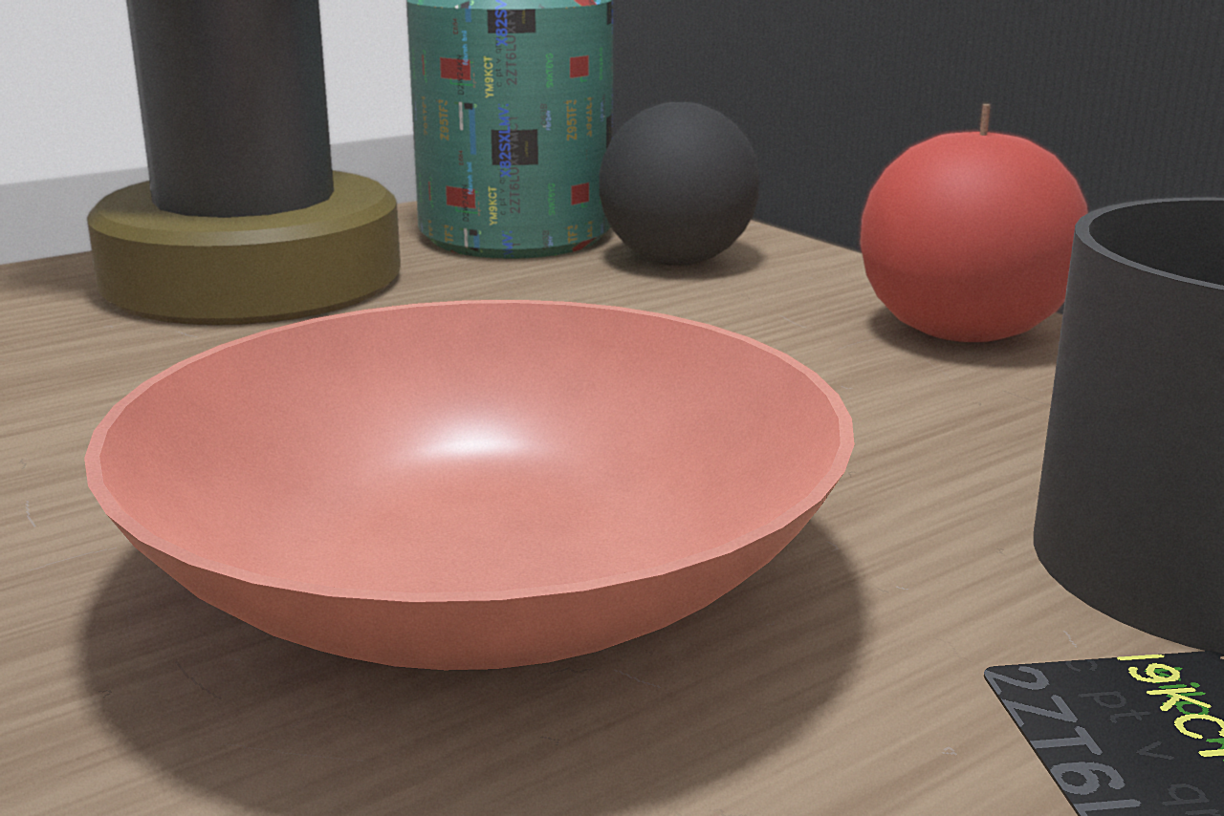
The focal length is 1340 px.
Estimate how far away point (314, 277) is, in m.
0.490
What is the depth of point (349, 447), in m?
0.355
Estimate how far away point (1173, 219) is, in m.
0.333
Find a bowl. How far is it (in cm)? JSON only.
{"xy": [470, 476], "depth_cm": 35.8}
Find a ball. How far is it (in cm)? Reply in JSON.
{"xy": [679, 183], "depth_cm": 52.1}
